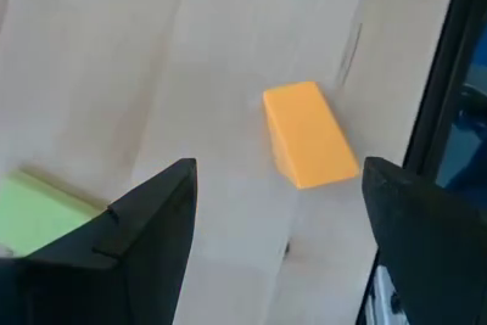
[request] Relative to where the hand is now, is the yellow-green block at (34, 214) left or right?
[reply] left
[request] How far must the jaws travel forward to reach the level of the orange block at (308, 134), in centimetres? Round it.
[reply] 8 centimetres
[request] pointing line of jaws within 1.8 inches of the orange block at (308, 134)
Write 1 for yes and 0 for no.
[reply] 1
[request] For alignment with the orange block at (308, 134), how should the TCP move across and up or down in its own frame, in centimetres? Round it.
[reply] 2 centimetres right, 2 centimetres down
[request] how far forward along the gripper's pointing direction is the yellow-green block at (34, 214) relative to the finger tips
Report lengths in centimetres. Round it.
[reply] 6 centimetres
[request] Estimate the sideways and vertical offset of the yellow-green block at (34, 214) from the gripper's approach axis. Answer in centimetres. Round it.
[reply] 11 centimetres left, 6 centimetres down
